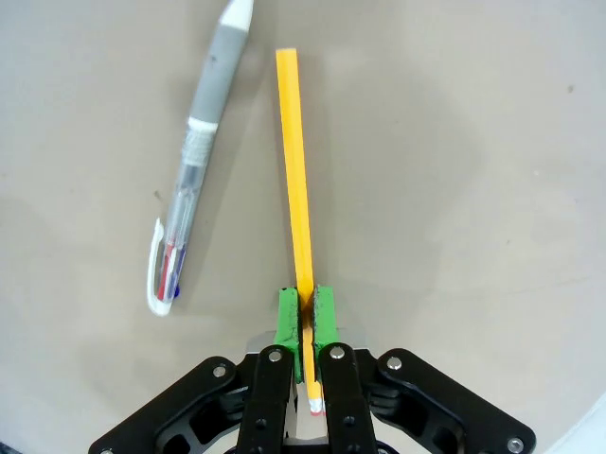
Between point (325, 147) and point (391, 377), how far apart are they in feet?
0.280

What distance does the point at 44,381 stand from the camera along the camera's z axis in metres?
0.184

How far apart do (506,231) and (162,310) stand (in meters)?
0.171

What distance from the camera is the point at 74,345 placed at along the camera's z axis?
16.8cm

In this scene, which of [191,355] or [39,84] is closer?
[39,84]

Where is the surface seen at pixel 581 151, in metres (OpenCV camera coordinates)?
(0.145, -0.044, 0.133)

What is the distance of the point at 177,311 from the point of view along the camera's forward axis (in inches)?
6.27

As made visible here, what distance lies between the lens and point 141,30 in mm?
102

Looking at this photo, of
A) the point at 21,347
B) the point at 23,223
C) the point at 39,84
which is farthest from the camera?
the point at 21,347

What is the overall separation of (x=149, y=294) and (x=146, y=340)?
3.7 centimetres

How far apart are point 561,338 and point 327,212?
20.8 cm

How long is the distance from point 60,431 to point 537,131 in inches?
15.96

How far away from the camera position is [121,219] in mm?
136

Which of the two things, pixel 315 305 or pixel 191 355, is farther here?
pixel 191 355

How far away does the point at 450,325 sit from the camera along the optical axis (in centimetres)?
17.6

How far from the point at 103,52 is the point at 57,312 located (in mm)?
141

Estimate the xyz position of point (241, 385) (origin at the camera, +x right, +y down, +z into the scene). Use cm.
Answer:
(-1.8, 4.4, 9.4)

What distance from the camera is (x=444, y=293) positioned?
0.541 ft

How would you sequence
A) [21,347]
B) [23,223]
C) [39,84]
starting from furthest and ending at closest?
[21,347], [23,223], [39,84]

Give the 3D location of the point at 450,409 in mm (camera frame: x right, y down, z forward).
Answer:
(38, 45, 76)

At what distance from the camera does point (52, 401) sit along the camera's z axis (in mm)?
195

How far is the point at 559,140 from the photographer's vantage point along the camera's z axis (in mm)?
131
